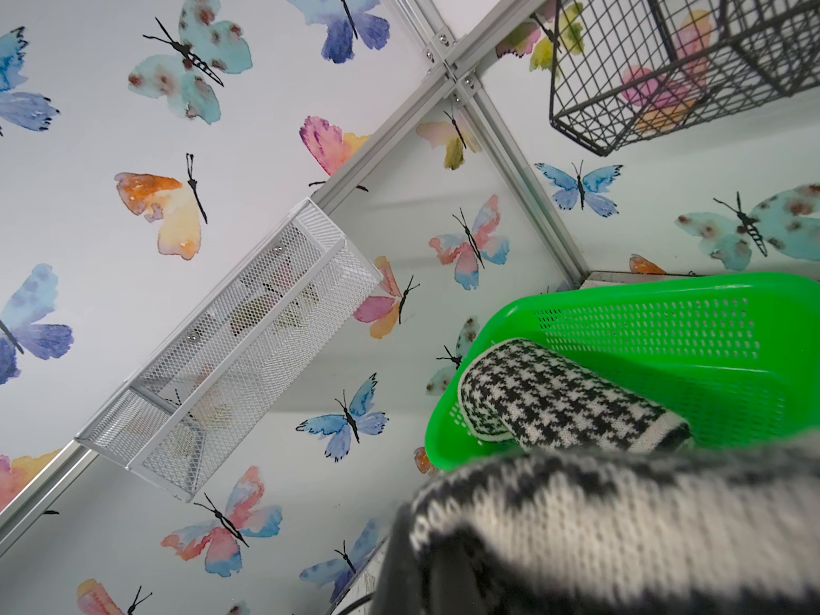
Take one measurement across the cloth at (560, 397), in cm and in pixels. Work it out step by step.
Real size: about 23.1 cm
Edge pixels: (459, 383), (677, 414)
Apparent size = sqrt((677 - 459)^2 + (414 - 383)^2) = 220 px
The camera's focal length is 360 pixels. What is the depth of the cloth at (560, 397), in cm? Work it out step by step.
Distance from the camera = focal length * real size / apparent size = 360 * 23.1 / 220 = 37.8 cm
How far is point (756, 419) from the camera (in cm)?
33.4
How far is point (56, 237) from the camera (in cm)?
41.8
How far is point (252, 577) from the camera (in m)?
0.55
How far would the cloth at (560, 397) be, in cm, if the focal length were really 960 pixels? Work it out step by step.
Distance from the camera = focal length * real size / apparent size = 960 * 23.1 / 220 = 100.8 cm
